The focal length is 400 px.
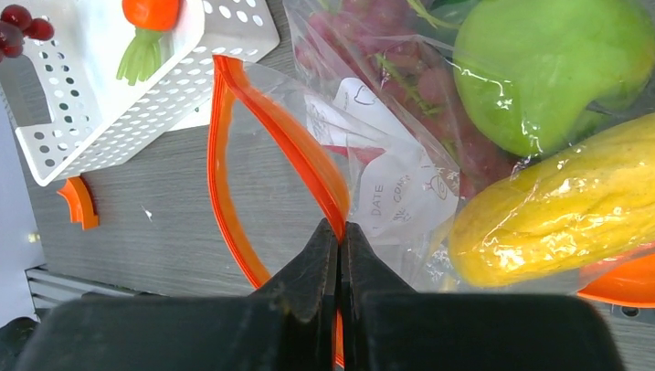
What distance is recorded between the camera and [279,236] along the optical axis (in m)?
0.35

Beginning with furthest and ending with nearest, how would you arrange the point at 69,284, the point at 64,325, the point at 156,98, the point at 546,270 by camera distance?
the point at 69,284 > the point at 156,98 > the point at 546,270 > the point at 64,325

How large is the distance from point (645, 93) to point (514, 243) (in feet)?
0.25

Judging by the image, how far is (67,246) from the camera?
598 millimetres

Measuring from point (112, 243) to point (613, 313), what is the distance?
531 millimetres

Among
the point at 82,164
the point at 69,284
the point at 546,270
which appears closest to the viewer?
the point at 546,270

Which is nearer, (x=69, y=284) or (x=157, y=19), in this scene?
(x=157, y=19)

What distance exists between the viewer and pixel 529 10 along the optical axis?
15.2 centimetres

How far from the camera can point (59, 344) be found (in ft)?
0.11

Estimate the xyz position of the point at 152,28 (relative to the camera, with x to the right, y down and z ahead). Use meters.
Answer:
(-0.148, -0.133, 0.341)

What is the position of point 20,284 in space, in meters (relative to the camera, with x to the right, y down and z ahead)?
(-0.530, 0.172, 0.705)

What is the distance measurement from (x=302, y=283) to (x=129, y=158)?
1.376 feet

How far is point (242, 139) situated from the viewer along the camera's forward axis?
0.35 metres

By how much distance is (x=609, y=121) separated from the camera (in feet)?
0.48

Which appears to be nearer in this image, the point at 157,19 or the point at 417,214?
the point at 417,214

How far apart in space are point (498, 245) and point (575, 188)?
0.04 meters

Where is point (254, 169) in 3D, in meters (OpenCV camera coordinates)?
(-0.063, -0.014, 0.347)

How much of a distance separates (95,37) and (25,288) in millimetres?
516

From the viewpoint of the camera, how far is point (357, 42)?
20.1cm

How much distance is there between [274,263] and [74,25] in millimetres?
359

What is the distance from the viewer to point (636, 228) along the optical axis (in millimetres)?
139

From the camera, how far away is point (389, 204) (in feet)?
0.51
